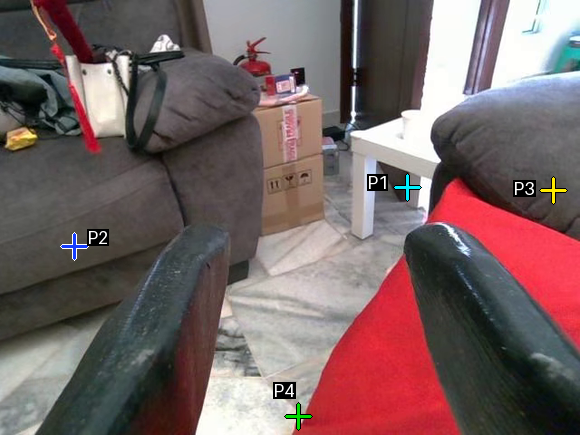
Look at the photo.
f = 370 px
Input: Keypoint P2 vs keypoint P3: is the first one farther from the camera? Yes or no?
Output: Yes.
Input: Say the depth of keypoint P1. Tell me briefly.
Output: Roughly 51 inches from the viewpoint.
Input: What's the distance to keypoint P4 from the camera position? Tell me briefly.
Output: Roughly 27 inches.
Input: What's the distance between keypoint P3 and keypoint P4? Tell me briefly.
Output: Close to 23 inches.
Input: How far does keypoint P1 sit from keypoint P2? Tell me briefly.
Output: Straight line: 40 inches.
